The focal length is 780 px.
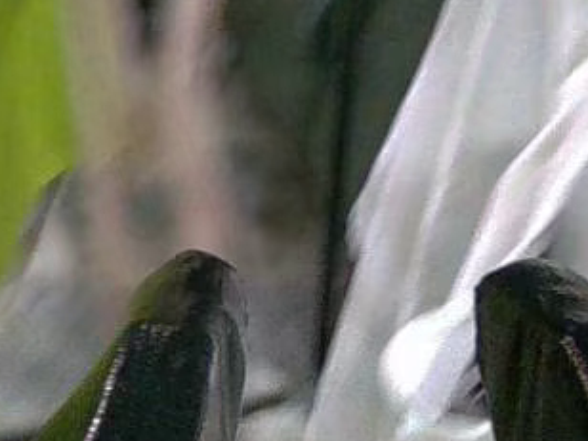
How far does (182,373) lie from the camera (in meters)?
0.069

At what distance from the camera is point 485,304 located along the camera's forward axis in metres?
0.096

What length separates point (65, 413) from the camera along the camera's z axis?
0.220 ft

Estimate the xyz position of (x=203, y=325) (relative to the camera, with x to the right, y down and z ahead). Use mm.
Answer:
(-9, 10, 76)

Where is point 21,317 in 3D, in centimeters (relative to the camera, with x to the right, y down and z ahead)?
(-32.0, 11.5, 91.2)

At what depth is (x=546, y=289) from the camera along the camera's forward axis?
8.6 centimetres

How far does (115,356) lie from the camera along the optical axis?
71 millimetres

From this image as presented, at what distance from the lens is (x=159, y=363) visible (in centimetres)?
6.9

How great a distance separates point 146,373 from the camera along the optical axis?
0.224 ft

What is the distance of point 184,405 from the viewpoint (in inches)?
2.57

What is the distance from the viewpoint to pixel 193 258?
0.311ft
